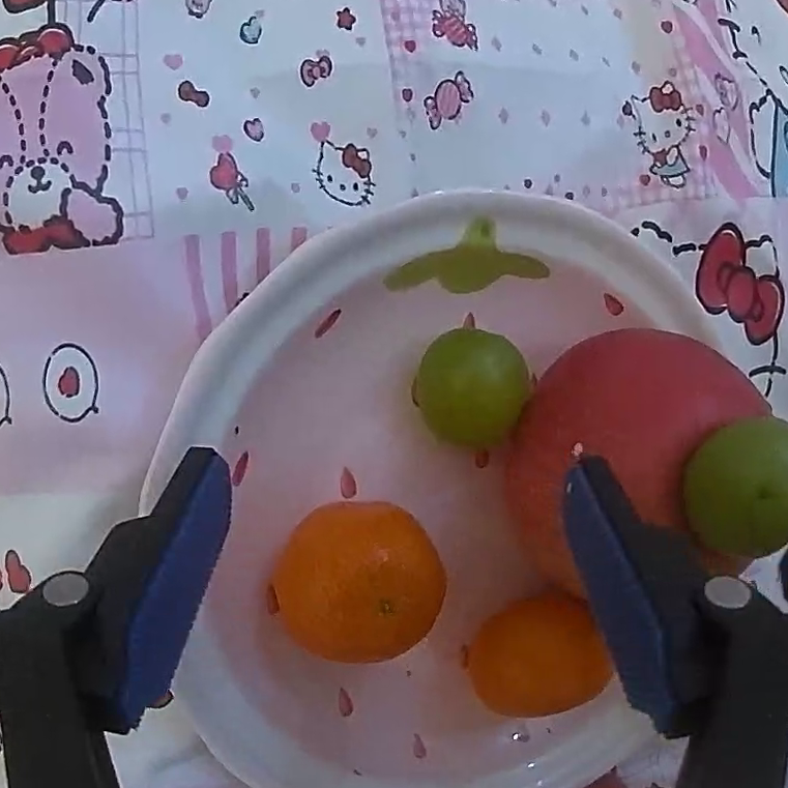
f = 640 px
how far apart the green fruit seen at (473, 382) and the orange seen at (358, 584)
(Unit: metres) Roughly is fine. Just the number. 0.06
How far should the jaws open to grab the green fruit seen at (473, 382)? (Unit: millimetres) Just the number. 30
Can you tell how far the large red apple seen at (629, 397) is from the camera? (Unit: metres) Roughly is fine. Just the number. 0.15
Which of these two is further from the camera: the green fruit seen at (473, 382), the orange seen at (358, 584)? green fruit
